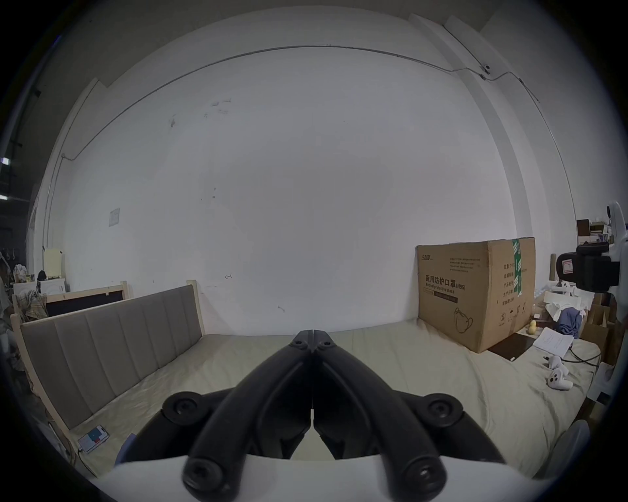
Input: From this vantage point, how far off is pixel <233, 177>, in centimeters? Digits only.
Output: 114.1
Input: How far is pixel <167, 162> from me, looking through this camera, in centimeters? Digits only.
Output: 112.7
Input: From where the camera stands, is pixel <463, 289> or pixel <426, 226> closer?
Output: pixel <463, 289>
Input: How far does pixel <161, 276> lie from the point of view of this shot, in centimeters? Digits only.
Output: 111.1
